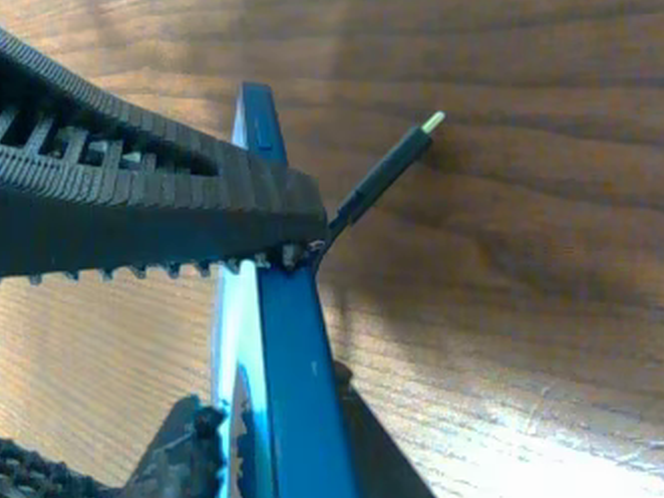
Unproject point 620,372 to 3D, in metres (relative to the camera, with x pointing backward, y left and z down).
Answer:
(-0.143, -0.059, 0.025)

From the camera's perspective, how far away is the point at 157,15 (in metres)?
0.253

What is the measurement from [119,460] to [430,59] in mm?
191

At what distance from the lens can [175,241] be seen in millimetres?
69

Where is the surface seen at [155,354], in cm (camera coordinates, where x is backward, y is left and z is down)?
(-24.2, 6.7, 4.0)

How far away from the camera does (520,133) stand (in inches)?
6.23

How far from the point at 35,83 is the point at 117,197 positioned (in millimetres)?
29

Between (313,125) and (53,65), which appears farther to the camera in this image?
(313,125)

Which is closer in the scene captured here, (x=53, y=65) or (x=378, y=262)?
(x=53, y=65)

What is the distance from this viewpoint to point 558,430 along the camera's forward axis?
5.94 inches

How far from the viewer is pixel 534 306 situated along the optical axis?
155 mm

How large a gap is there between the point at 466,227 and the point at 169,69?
140mm

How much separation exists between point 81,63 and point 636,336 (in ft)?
0.833

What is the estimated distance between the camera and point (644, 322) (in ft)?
0.463

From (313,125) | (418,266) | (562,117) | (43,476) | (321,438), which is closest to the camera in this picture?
(321,438)

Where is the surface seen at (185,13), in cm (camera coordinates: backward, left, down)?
(-24.1, 5.6, -9.1)

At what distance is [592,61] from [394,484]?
4.52 inches

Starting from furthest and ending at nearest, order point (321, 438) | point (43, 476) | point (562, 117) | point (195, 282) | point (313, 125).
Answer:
point (195, 282) → point (313, 125) → point (562, 117) → point (43, 476) → point (321, 438)

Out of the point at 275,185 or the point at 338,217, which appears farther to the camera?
the point at 338,217

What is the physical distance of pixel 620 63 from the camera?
145mm

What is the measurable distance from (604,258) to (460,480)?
0.063 meters

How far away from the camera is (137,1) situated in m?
0.262

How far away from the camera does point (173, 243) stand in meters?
0.069
